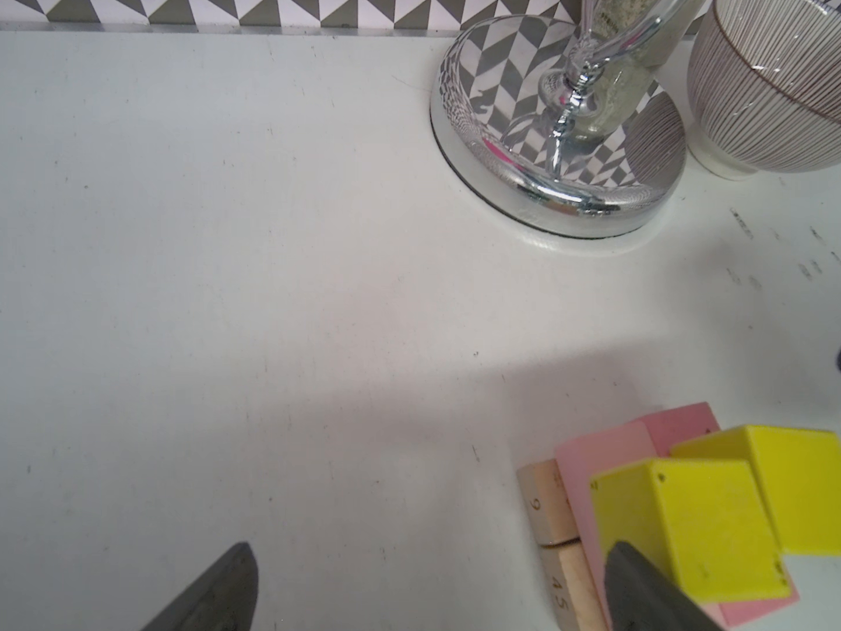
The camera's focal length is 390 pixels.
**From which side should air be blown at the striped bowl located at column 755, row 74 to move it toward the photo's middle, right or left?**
Right

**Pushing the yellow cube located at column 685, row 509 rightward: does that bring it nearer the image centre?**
No

